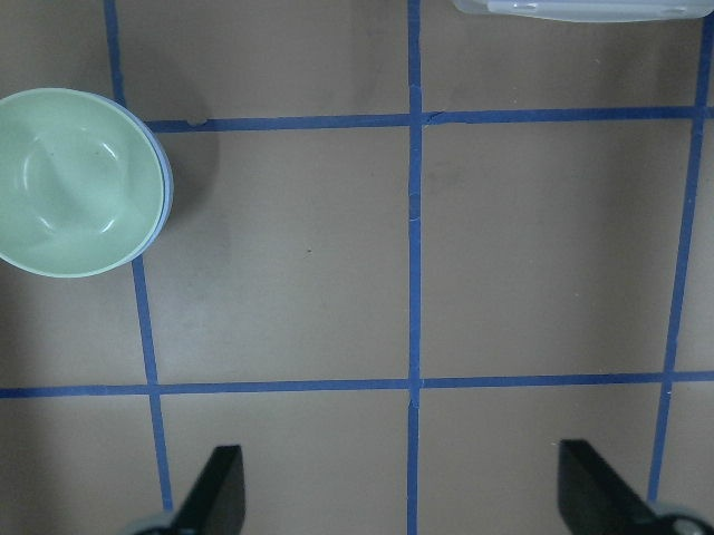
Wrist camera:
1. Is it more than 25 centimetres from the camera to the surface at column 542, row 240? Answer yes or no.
Yes.
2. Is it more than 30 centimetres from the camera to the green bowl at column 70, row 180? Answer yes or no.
Yes.
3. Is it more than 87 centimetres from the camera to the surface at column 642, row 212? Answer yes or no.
No.
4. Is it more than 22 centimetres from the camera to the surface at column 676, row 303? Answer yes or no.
Yes.
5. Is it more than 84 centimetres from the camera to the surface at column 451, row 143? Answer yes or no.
No.
